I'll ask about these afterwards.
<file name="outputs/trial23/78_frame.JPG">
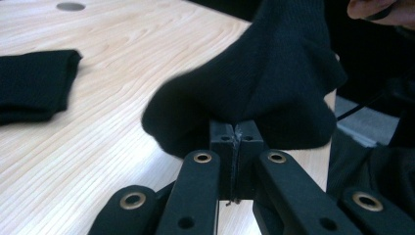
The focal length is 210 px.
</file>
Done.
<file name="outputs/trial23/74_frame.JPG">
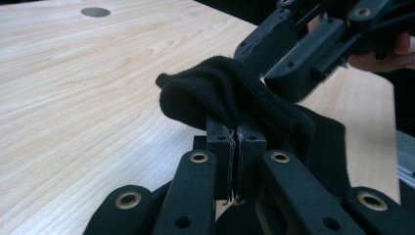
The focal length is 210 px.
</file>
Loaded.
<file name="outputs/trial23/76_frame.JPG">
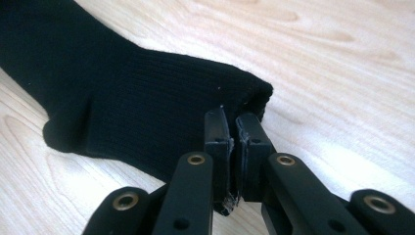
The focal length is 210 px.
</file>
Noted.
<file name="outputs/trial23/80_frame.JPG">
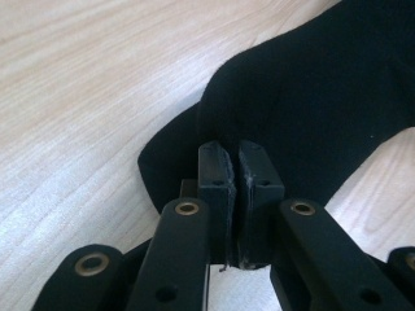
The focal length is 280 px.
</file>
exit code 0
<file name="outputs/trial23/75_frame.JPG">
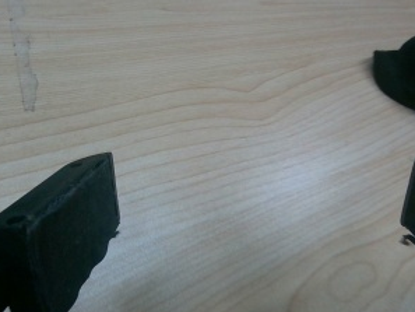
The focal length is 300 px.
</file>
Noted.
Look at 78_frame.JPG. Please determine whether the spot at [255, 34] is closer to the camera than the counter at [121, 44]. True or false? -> True.
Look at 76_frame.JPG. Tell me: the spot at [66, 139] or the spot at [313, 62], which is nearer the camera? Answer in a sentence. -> The closer one is the spot at [66, 139].
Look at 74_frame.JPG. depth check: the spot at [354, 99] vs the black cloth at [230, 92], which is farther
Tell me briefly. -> Farther: the spot at [354, 99]
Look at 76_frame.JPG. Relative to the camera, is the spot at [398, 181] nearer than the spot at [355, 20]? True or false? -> True.
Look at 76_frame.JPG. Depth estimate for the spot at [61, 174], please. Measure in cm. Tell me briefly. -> Estimated at 15.8 centimeters.
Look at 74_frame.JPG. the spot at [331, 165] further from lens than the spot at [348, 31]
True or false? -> True.
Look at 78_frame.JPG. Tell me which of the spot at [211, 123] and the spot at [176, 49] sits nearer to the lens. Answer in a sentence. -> The spot at [211, 123] is closest.
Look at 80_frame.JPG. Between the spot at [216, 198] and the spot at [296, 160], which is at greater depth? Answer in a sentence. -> That's the spot at [296, 160].
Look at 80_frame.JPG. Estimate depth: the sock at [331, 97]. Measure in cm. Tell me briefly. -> Maybe 17.2 centimeters.
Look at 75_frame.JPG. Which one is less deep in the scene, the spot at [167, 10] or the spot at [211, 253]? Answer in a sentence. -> The spot at [211, 253] is closer.
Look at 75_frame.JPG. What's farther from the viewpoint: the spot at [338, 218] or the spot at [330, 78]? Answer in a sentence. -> The spot at [330, 78] sits farther back.
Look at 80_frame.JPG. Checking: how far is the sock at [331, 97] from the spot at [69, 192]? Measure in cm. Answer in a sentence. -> The distance is about 15.7 centimeters.
